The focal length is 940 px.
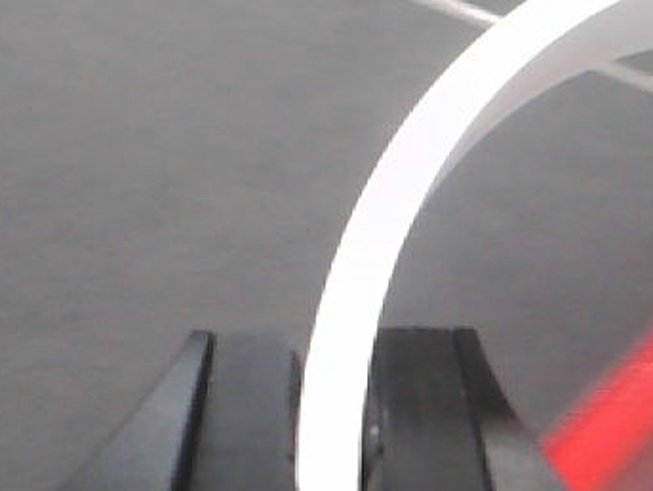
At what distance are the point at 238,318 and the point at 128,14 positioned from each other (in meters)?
0.413

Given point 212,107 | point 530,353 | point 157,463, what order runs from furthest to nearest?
point 212,107, point 530,353, point 157,463

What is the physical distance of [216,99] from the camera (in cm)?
74.7

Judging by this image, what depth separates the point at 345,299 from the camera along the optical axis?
10.8 centimetres

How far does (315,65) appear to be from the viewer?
81.2 cm

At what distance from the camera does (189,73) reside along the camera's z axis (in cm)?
77.8

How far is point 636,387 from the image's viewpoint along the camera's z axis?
487mm

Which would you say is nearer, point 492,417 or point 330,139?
point 492,417

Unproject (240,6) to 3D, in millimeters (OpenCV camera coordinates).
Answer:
(-83, -231, 891)

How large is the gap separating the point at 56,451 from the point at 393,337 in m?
0.407

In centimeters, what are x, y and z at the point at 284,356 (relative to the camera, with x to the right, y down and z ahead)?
(-0.5, 1.3, 11.3)

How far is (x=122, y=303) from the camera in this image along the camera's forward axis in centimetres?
56.0

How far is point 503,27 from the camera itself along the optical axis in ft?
0.375

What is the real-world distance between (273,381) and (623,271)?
19.83 inches

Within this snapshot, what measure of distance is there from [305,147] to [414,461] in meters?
0.612

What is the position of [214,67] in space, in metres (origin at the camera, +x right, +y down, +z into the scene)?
(-0.096, -0.151, 0.789)

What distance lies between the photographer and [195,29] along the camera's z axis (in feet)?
2.769

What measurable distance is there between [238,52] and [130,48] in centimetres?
9.4

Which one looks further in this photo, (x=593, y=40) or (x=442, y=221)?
(x=442, y=221)

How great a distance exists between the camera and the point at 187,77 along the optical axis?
2.531 feet

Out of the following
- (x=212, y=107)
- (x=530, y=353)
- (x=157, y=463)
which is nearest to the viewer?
(x=157, y=463)

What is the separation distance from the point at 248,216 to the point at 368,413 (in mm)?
526

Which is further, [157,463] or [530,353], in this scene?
[530,353]
